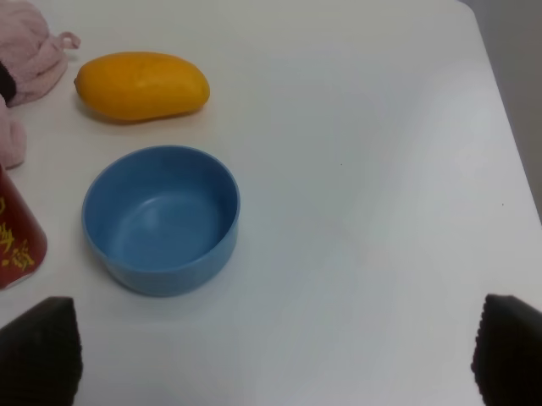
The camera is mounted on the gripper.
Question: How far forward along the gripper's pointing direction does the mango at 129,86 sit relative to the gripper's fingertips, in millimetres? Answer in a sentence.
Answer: The forward offset of the mango at 129,86 from the gripper's fingertips along the tool axis is 372mm.

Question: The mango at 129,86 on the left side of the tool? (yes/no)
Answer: Yes

